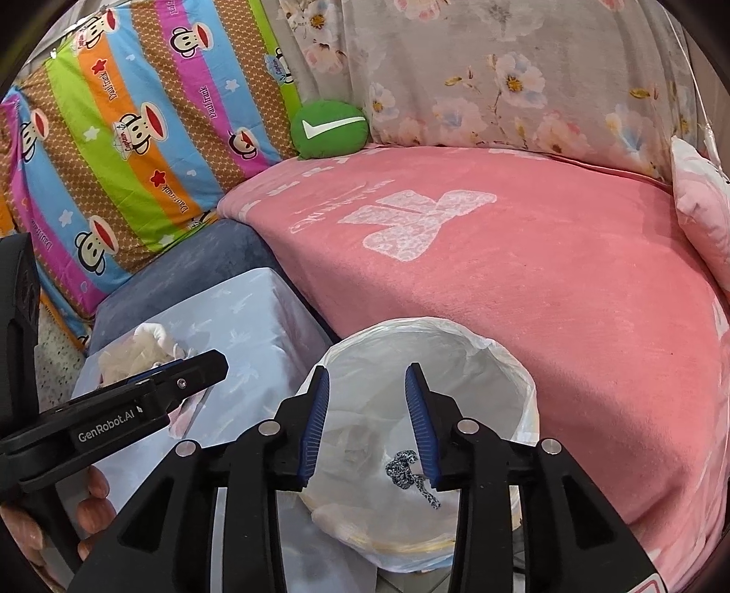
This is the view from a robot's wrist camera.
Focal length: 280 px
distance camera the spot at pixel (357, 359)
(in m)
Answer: 0.337 metres
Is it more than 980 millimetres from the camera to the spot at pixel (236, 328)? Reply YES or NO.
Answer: NO
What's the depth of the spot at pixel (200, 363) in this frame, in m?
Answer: 0.134 metres
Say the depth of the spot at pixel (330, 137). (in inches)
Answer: 41.3 inches
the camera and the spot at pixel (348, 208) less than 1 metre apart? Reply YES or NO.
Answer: YES
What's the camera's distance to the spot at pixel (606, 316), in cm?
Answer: 22.4 centimetres
